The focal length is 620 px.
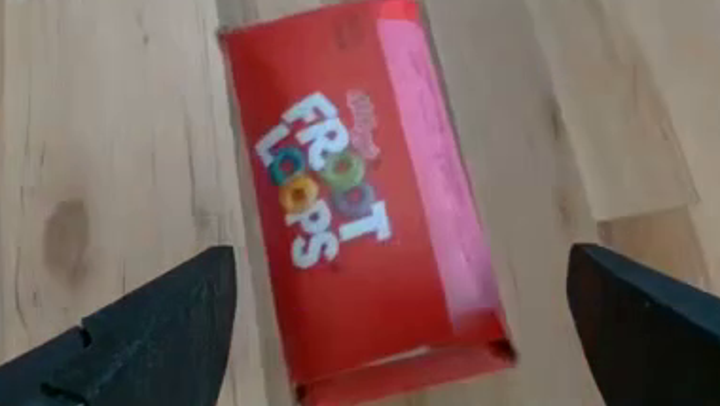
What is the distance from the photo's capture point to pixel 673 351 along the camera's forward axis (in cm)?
7.7

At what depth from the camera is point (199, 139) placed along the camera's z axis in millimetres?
240

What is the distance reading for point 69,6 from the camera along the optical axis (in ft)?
0.83

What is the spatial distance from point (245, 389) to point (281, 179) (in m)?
0.13

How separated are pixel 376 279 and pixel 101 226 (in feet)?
0.53

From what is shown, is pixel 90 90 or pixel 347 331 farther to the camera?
pixel 90 90

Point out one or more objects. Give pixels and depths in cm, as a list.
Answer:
- red box (368, 198): 10.3 cm

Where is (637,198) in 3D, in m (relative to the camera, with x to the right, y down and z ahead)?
(0.108, -0.002, 0.242)

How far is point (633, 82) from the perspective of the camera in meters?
0.26

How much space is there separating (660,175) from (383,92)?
0.590ft

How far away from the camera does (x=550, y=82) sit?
0.25 meters

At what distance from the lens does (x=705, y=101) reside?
254 mm

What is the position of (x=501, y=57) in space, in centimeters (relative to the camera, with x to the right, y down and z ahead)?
(5.9, -6.1, 25.6)

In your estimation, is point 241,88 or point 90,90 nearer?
point 241,88

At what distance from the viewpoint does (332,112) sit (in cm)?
10.6

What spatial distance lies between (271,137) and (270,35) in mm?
20

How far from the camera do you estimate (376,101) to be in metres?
0.11

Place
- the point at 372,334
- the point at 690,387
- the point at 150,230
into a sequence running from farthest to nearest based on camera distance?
the point at 150,230, the point at 372,334, the point at 690,387
